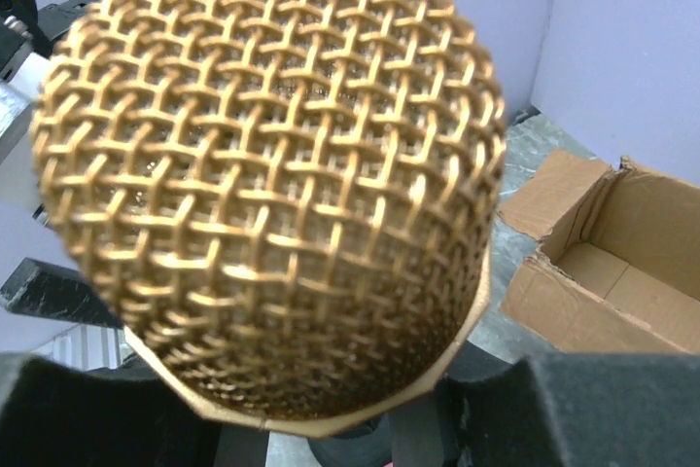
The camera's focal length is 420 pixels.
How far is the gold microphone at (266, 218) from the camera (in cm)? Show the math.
Actual size ≈ 6.1 cm
Endpoints: (50, 218), (491, 218)
Size in pixels = 491 - 50 = 441 px
Distance = focal length * actual size / size in pixels = 420 * 6.1 / 441 = 5.8 cm
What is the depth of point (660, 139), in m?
0.491
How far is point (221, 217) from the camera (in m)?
0.051
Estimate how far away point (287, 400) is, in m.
0.063
